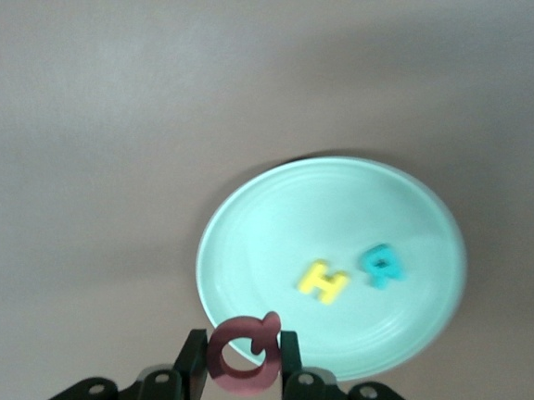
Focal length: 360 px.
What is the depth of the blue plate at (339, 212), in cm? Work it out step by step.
Physical span ≈ 19.8 cm
Opposite edges: (218, 209), (453, 312)
Apparent span = √((453 - 218)² + (312 - 209)²) = 257 px
Distance = focal length × physical span / apparent span = 360 × 19.8 / 257 = 27.7 cm
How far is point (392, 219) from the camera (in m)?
0.272
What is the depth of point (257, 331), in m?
0.145
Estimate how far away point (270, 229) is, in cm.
28.3
